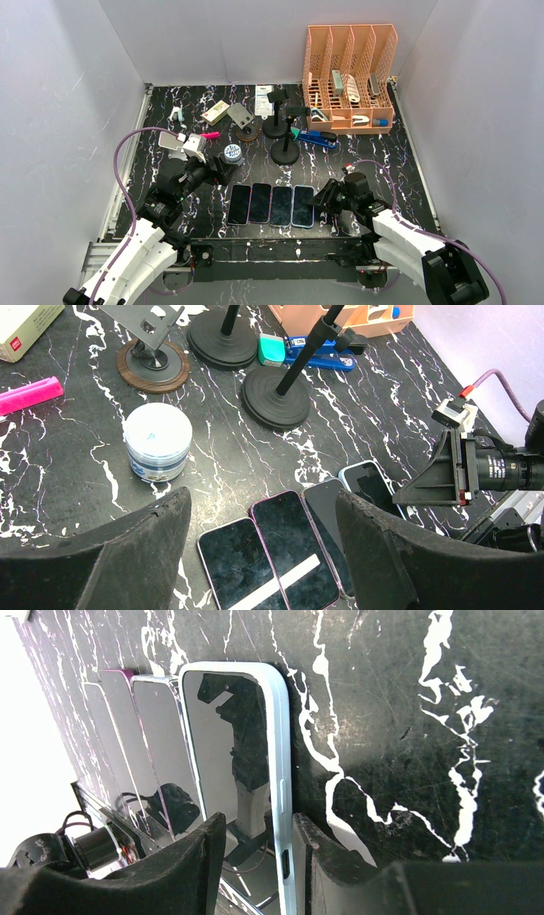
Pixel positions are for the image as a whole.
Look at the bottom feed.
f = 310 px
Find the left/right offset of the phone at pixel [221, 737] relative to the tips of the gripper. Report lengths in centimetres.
Left by 1.8 centimeters
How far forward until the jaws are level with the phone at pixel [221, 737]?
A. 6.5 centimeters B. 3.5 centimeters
B
